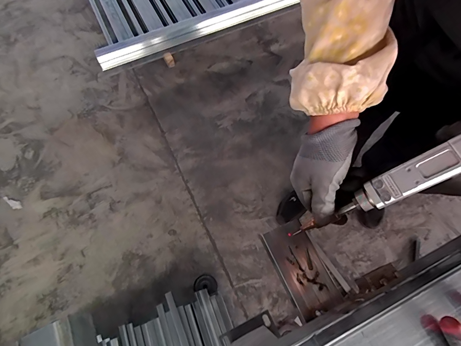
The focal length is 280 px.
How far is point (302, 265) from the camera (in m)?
0.369
